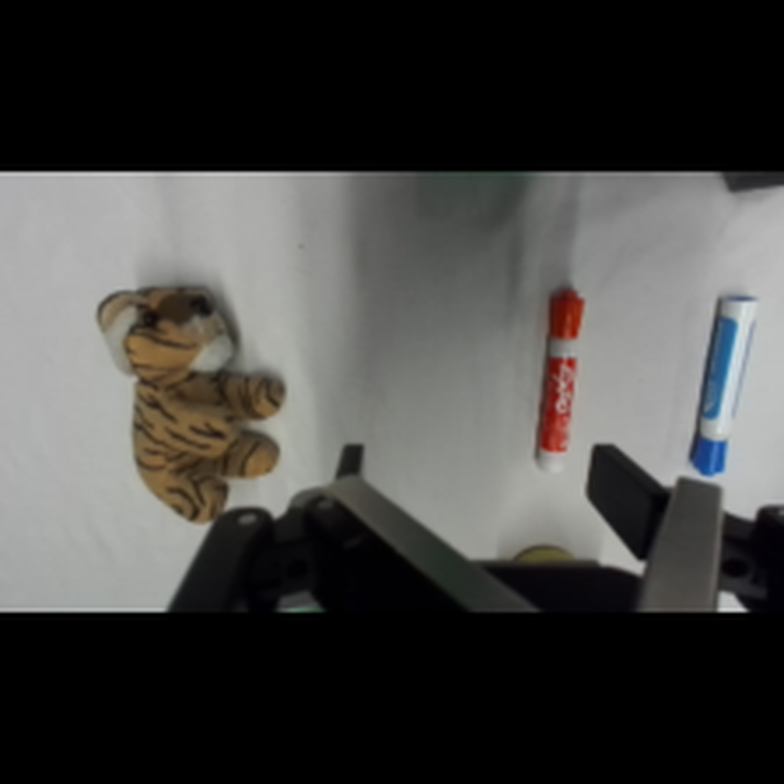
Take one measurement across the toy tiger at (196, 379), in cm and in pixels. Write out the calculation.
Physical size ~ 12.3 cm
Edges: (172, 287), (226, 490)
Size in the image = sqrt((226 - 172)**2 + (490 - 287)**2) = 210 px
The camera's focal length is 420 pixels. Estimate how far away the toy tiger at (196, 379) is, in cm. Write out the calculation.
Distance from the camera = focal length * physical size / size in the image = 420 * 12.3 / 210 = 24.6 cm
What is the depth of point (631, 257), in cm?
27.2
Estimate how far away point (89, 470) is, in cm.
31.6
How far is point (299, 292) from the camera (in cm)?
27.5
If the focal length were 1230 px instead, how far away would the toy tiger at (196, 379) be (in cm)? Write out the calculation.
Distance from the camera = focal length * physical size / size in the image = 1230 * 12.3 / 210 = 72.0 cm
